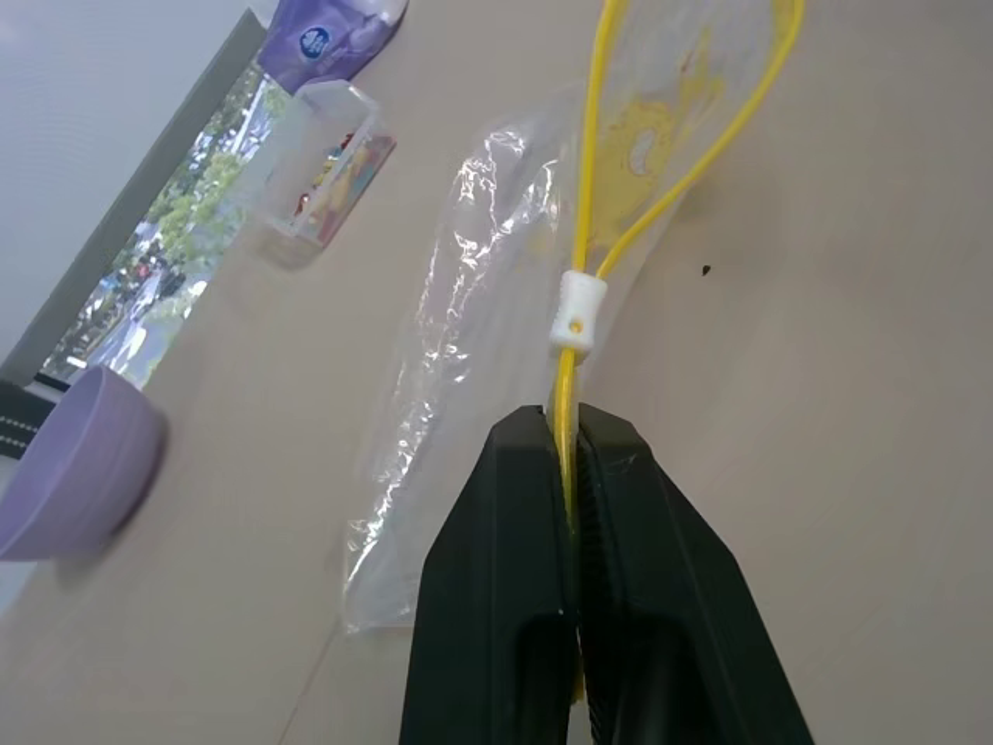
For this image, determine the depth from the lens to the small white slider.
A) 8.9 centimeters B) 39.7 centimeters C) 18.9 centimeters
A
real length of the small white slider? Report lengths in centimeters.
1.1 centimeters.
